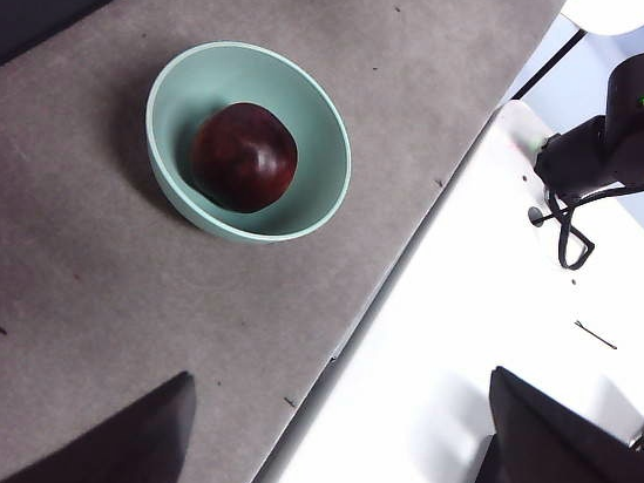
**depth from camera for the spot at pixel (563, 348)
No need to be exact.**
0.45 m

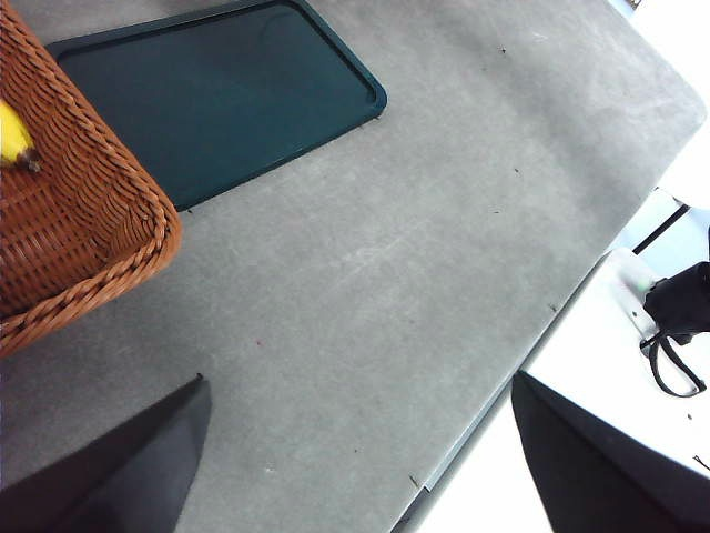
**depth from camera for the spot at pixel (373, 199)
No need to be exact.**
0.44 m

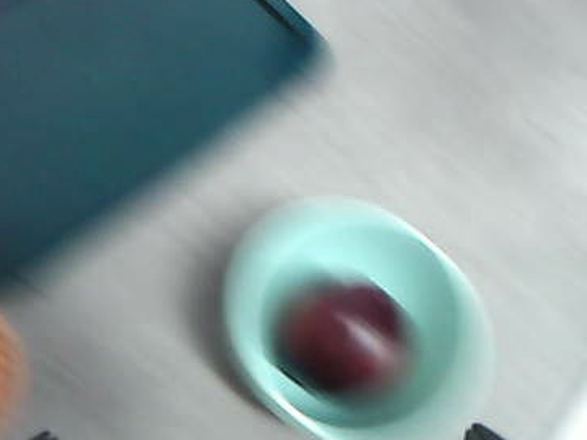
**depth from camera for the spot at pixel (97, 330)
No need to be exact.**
0.35 m

